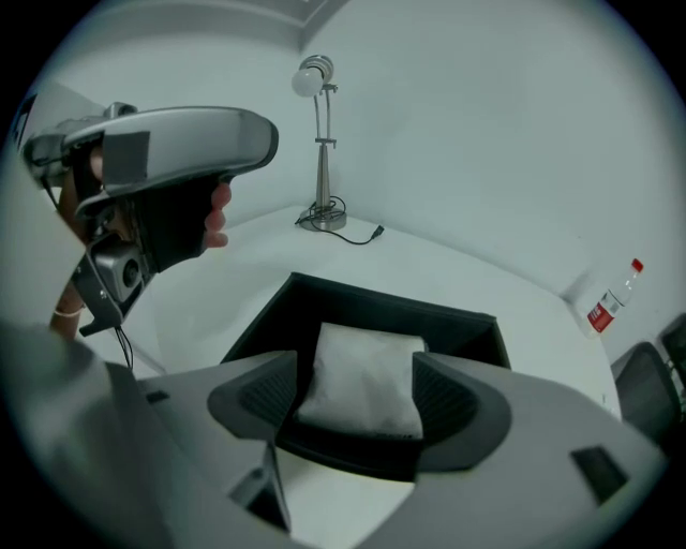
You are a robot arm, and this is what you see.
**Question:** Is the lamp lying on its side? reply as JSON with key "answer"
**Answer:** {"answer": "no"}

**Question:** Check whether pixel (263, 176) lies at a greater depth than the open black box at (387, 306). (yes/no)
**Answer:** yes

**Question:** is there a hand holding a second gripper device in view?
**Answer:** yes, on the left

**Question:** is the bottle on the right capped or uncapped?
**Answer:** capped, red cap on

